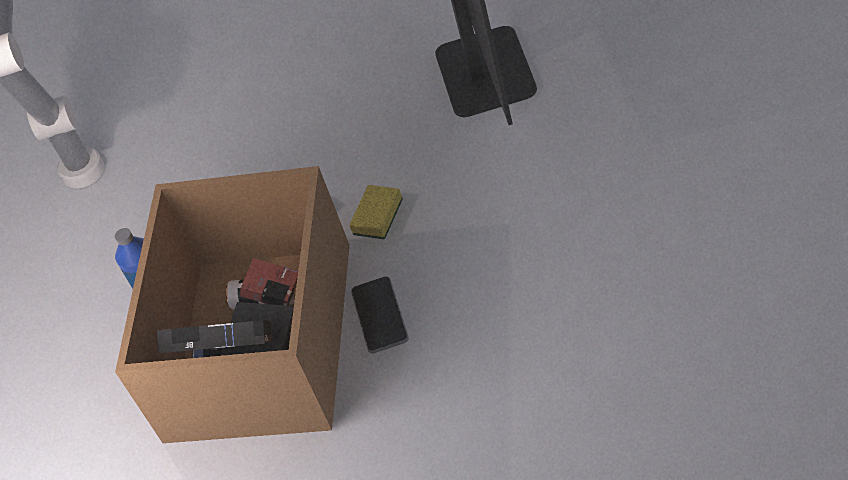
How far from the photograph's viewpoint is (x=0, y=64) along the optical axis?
8.056 feet

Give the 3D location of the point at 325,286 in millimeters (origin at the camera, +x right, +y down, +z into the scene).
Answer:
(-168, 79, 2398)

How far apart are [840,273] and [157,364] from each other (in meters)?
1.13

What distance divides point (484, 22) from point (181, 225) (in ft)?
2.21

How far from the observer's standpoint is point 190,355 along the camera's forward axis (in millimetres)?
2507

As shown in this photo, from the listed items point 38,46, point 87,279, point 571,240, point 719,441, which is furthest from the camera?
point 38,46

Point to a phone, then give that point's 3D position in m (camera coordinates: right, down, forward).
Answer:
(379, 315), at (-0.078, 0.133, 2.469)

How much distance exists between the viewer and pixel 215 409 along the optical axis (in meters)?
2.31

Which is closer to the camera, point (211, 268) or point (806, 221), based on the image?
point (806, 221)

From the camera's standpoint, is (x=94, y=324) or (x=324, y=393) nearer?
(x=324, y=393)

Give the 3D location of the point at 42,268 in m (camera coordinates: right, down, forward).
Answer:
(-0.741, 0.055, 2.725)

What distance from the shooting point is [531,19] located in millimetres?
2888

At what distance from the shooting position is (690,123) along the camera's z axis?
102.96 inches

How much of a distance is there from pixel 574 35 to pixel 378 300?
2.399 feet

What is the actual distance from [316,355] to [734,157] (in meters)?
0.85

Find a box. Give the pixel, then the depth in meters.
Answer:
[269,283], 2.453 meters

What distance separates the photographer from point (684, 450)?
2185 millimetres

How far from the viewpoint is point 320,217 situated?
2.41 m

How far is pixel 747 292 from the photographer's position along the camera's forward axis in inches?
92.45
